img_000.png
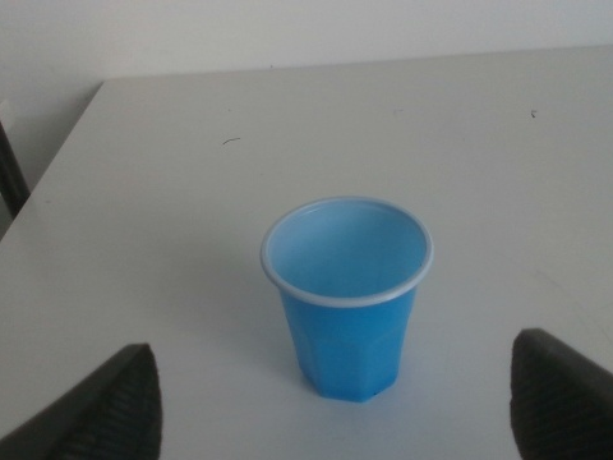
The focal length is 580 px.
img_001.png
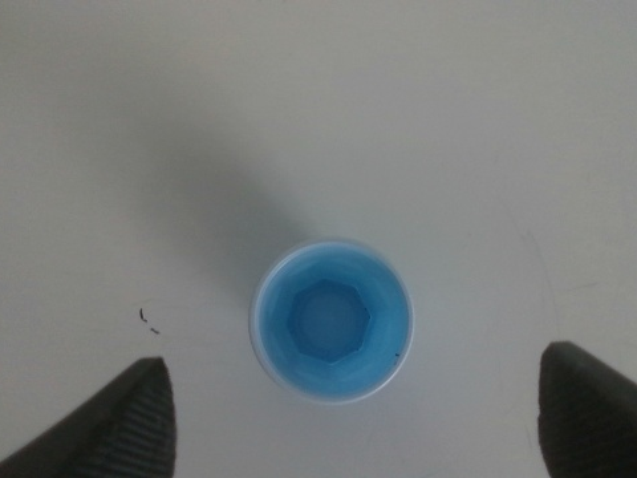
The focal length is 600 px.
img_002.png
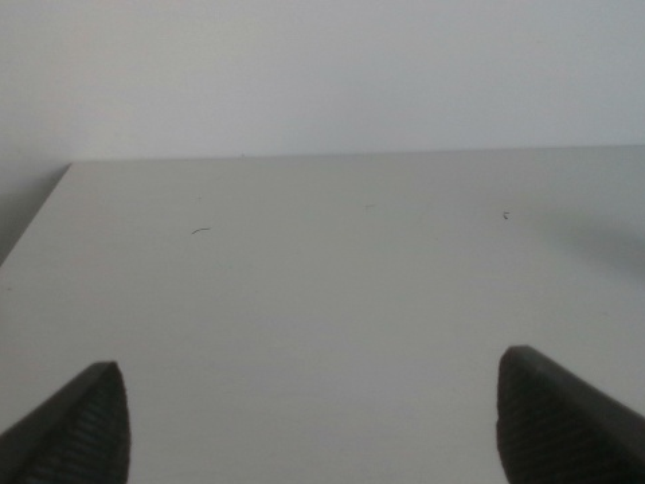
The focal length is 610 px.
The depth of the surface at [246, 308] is 416 millimeters.
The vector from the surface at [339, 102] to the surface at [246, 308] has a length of 289 millimeters.
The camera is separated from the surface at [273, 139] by 641 millimeters.
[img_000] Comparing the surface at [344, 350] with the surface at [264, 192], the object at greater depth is the surface at [264, 192].
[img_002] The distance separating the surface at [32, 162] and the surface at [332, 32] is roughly 339 millimeters.
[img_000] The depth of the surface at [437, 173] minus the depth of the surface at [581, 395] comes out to 353 millimeters.
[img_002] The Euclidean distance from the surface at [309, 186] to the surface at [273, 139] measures 84 millimeters.
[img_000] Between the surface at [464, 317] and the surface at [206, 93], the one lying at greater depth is the surface at [206, 93].
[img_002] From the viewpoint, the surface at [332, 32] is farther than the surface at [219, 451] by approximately 280 millimeters.
